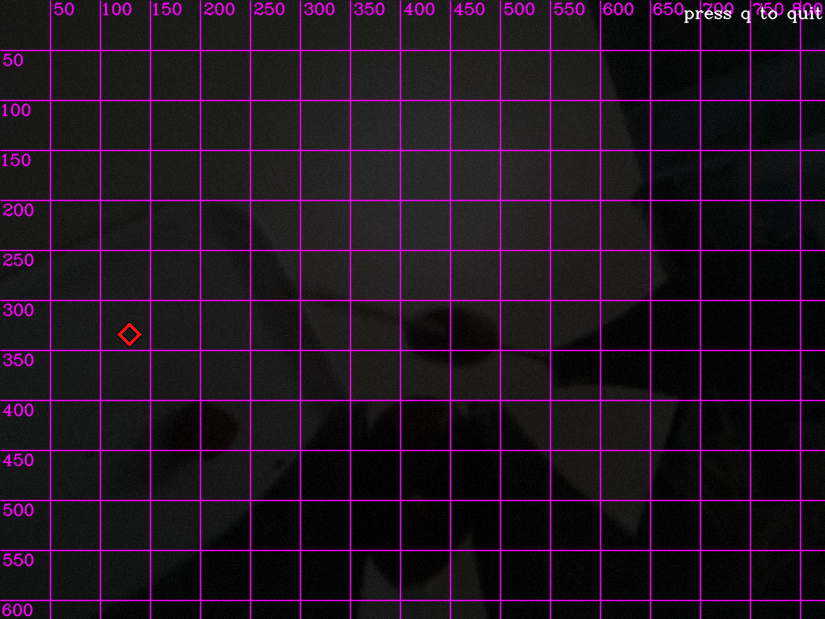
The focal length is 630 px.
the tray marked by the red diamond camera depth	25 cm
